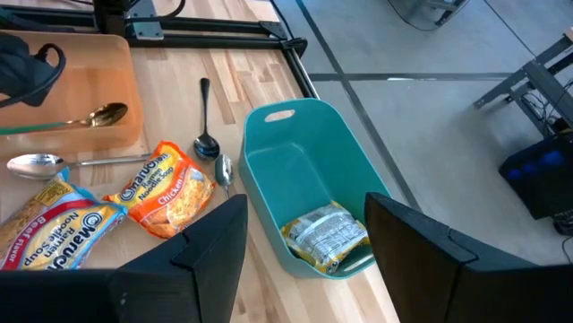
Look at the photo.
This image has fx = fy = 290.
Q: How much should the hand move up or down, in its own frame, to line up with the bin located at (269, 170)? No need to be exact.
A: 16 centimetres down
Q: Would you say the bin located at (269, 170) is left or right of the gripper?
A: left
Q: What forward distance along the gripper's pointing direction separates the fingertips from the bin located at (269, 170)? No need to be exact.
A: 40 centimetres
